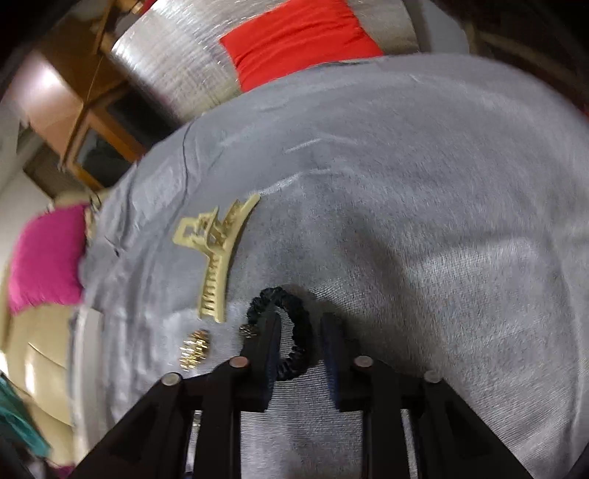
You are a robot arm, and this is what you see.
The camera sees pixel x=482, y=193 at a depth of 109 millimeters.
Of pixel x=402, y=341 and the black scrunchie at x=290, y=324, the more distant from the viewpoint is the black scrunchie at x=290, y=324.
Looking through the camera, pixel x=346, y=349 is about 87 millimeters away.
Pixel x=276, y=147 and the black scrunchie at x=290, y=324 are 231 millimeters apart.
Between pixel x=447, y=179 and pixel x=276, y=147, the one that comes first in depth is pixel x=447, y=179.
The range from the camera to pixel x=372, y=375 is 69 millimeters.
